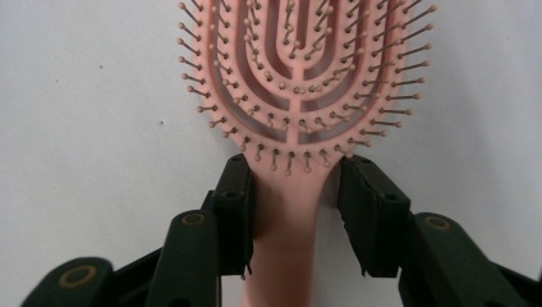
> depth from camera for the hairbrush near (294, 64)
74 millimetres
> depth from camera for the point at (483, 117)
103 millimetres
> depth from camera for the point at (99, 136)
105 millimetres
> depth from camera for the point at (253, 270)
83 millimetres
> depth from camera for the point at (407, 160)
106 millimetres
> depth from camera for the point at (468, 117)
103 millimetres
